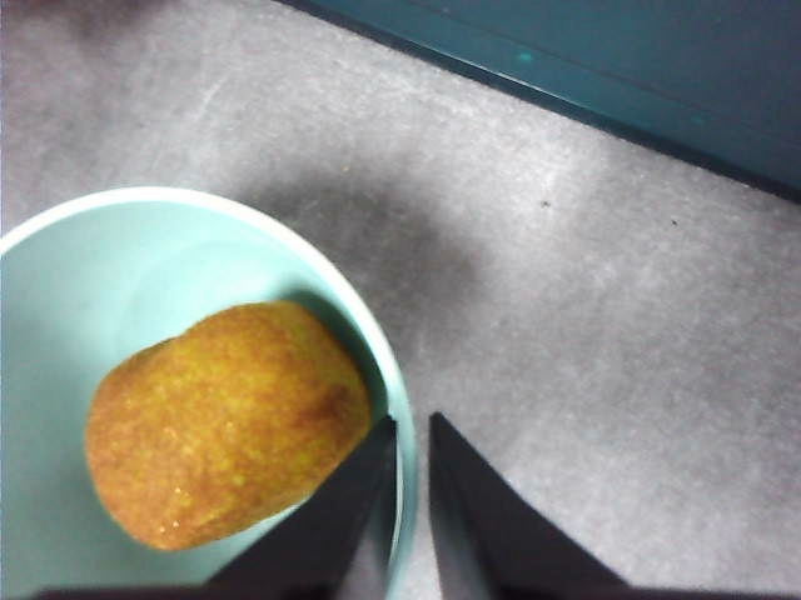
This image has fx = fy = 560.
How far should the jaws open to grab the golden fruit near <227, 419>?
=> 1.9 in
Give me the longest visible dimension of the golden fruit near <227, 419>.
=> 2.6 in
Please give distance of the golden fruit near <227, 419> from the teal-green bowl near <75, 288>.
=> 2.1 in
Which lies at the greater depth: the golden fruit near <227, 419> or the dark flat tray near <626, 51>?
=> the dark flat tray
